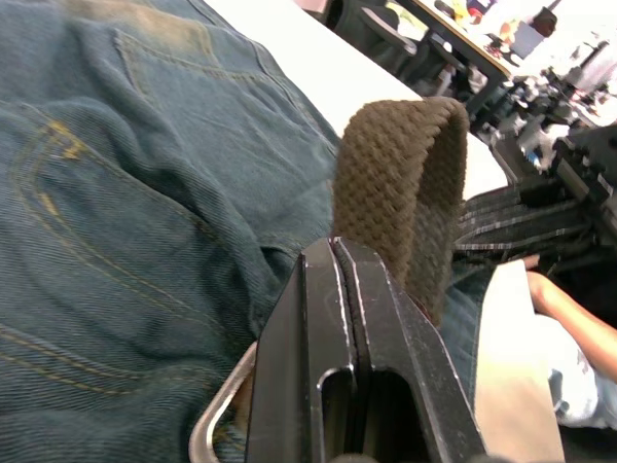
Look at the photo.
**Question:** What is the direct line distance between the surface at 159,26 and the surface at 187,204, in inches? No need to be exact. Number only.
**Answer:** 8

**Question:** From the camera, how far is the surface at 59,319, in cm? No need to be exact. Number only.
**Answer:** 14

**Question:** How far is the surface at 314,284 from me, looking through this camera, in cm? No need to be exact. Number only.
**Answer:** 7

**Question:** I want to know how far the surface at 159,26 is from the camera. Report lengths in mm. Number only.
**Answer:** 299

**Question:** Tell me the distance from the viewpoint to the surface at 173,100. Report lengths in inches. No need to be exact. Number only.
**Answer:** 10

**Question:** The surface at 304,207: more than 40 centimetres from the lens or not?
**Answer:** no

